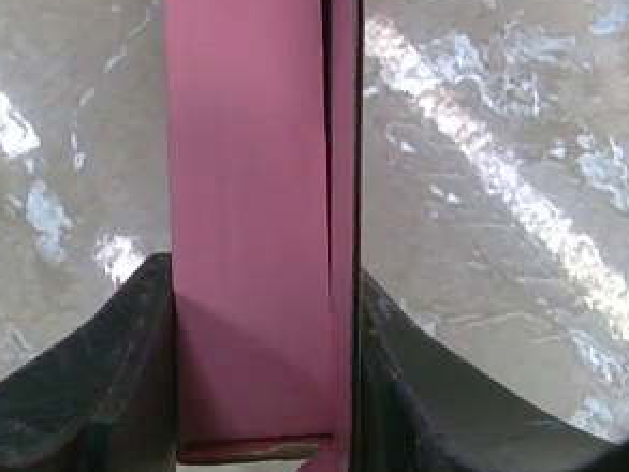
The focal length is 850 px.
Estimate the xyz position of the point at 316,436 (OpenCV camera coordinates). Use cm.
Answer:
(0.0, 2.9, 12.7)

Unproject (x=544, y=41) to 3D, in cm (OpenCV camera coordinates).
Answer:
(5.5, -4.7, 20.5)

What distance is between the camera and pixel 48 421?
7.6cm

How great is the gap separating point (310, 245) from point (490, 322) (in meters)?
0.100

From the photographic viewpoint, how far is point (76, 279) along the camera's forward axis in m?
0.208

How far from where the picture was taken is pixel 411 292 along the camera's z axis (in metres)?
0.210

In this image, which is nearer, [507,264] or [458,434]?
[458,434]

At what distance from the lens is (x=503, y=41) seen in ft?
0.670

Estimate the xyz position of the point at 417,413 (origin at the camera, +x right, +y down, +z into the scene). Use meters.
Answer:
(0.009, 0.016, 0.081)

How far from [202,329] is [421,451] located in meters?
0.062

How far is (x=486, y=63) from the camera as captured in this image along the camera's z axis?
8.06 inches

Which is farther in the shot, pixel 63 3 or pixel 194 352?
pixel 63 3

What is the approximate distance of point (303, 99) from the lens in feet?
0.397

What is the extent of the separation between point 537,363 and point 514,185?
4.4 centimetres

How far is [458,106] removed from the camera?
206 mm

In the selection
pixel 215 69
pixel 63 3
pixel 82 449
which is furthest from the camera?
pixel 63 3

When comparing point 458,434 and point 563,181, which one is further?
point 563,181

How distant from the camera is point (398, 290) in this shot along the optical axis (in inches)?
8.28

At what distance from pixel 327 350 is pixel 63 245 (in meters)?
0.105

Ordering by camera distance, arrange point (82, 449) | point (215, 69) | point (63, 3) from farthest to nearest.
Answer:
1. point (63, 3)
2. point (215, 69)
3. point (82, 449)

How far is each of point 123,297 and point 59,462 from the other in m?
0.062

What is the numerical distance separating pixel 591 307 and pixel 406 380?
0.135 m

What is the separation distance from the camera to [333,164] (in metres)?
0.123
